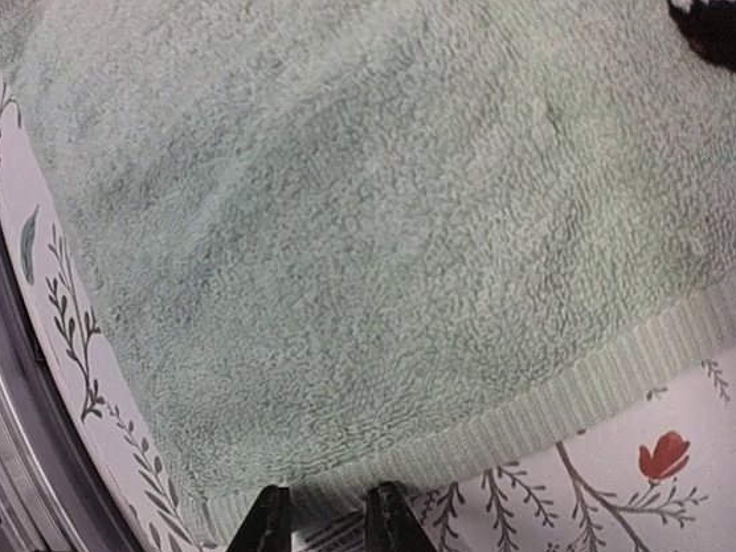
The horizontal and vertical correction to target the sage-green towel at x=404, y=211 is 1.4 centimeters to the right and 6.1 centimeters up.
In the gripper's forward direction, the gap from the tips to the sage-green towel measures 1.9 centimeters.
